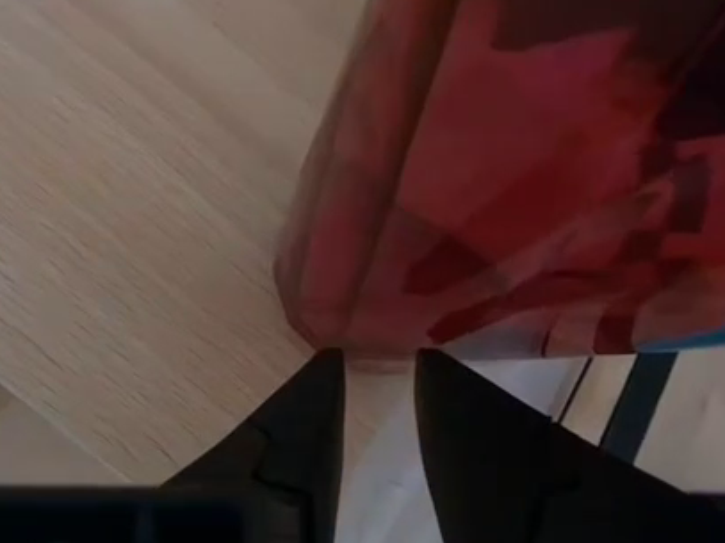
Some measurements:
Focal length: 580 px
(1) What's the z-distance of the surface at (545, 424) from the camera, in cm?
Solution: 7.4 centimeters
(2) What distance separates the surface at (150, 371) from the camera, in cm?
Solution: 15.2 centimeters
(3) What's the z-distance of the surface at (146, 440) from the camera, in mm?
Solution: 147 millimeters
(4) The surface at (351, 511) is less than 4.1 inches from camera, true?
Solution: no
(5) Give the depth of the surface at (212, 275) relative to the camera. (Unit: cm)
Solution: 16.6 centimeters
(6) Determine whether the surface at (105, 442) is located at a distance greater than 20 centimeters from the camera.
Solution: no
